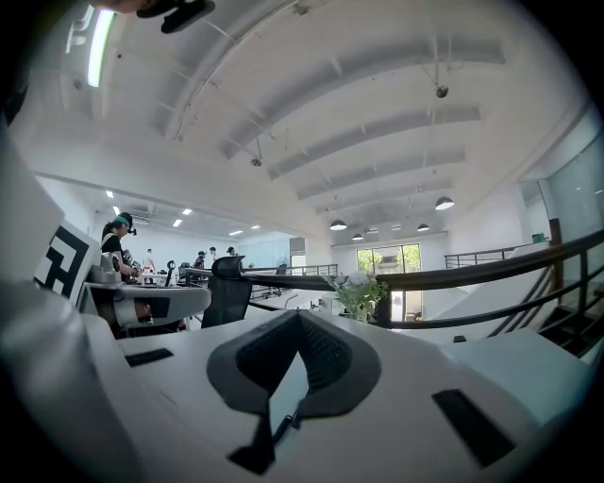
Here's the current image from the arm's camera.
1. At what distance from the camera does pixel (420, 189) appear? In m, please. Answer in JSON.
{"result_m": 3.915}
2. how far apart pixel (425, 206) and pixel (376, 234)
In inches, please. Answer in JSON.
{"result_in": 99.7}
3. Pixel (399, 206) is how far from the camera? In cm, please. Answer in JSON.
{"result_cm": 521.7}
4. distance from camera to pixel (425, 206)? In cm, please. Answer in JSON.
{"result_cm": 473.4}
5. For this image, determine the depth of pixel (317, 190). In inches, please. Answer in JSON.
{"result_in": 192.2}
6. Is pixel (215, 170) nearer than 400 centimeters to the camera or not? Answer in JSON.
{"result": true}
